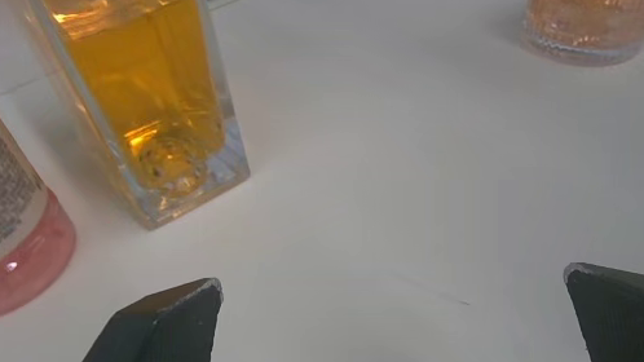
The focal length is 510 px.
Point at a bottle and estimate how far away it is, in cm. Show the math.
Position in the image: (113, 1)
Opposite edges: (68, 83), (208, 14)
Apparent span = √((208 − 68)² + (83 − 14)²) = 156 px
Actual span ≈ 5.1 cm
Depth = focal length × actual span ÷ apparent span = 510 × 5.1 ÷ 156 = 16.7 cm
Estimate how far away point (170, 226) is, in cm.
20.3
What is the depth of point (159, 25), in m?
0.162
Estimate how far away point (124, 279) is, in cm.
18.8
